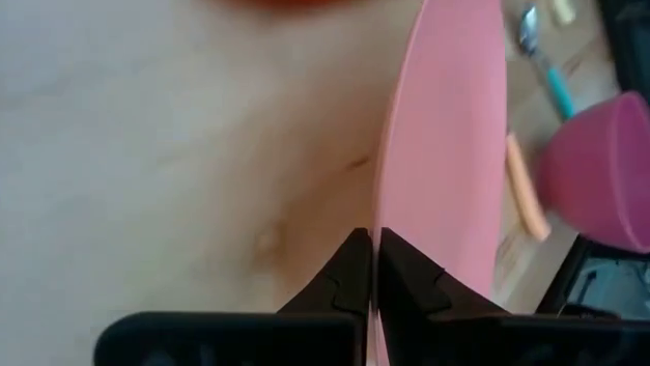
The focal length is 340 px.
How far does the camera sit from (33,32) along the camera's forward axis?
0.140 m

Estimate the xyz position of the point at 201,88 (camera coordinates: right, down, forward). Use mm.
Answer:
(-67, -51, 182)

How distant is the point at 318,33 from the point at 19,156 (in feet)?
0.610

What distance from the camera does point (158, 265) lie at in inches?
6.26

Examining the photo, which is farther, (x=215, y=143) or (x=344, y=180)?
(x=344, y=180)

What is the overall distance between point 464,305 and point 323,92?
0.653 ft

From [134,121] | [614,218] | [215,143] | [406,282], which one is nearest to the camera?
[406,282]

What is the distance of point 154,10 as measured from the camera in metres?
0.172

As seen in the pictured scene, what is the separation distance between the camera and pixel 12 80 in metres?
0.134

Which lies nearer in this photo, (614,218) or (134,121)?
(134,121)

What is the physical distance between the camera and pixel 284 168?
0.210 meters

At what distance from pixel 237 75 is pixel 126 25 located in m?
0.059

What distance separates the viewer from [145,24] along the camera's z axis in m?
0.168

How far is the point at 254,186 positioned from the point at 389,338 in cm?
13.7

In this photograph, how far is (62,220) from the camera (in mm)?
138

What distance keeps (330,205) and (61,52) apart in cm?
16.3

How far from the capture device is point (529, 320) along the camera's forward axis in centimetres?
3.4

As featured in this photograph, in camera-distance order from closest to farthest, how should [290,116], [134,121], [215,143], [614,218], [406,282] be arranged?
[406,282]
[134,121]
[215,143]
[290,116]
[614,218]

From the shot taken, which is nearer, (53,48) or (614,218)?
(53,48)

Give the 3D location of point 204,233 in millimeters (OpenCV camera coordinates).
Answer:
(-63, 27, 174)

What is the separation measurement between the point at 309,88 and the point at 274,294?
135 mm

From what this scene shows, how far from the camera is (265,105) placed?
207 mm

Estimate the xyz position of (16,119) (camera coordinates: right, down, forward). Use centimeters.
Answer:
(-12.3, -2.5, 13.3)
